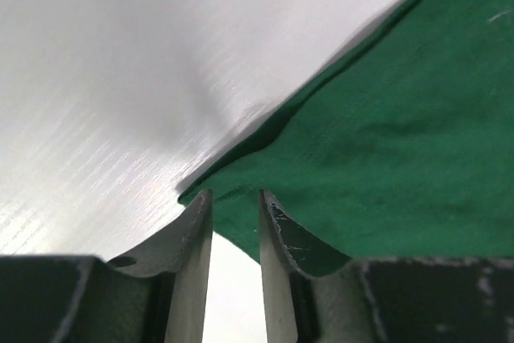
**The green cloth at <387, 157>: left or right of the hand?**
right

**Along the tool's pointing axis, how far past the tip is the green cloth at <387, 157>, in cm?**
3.9

